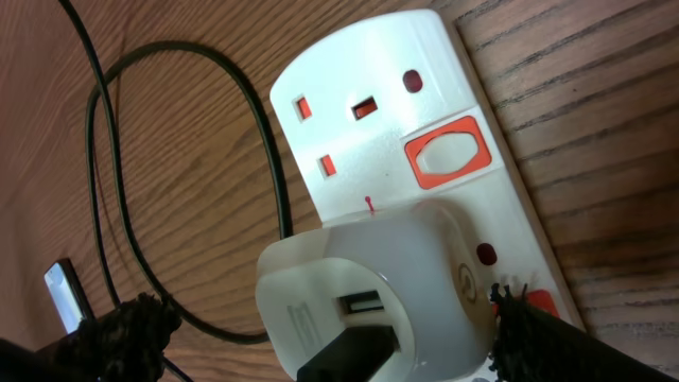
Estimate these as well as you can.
Verify: the spot at pixel [396, 238] has smaller depth from the camera than the spot at pixel [22, 302].

Yep.

Verify: the spot at pixel [64, 138] has smaller depth from the camera than the spot at pixel [490, 272].

Nope.

Verify: the spot at pixel [481, 35] has smaller depth from the camera than the spot at pixel [208, 301].

Yep.

Distance between the spot at pixel [22, 302] and the spot at pixel [481, 35] please
Round it.

Approximately 27 inches.

What is the direct line distance between the spot at pixel [490, 272] and the spot at pixel [64, 138]? Round it.

Approximately 14 inches.

What depth does the camera see the spot at pixel [636, 211] at? Round it.

Approximately 4 inches.

Checking: how far is the spot at pixel [208, 301] from the spot at pixel [636, 211]? Round it.

Approximately 9 inches.

